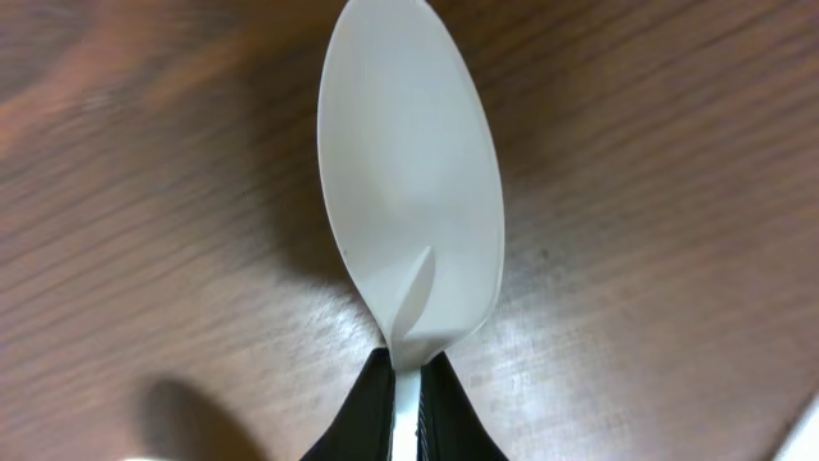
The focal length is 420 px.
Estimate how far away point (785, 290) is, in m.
0.09
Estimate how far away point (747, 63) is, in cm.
7.6
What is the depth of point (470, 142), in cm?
8.3
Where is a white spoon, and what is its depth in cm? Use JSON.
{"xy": [407, 161], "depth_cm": 8.5}
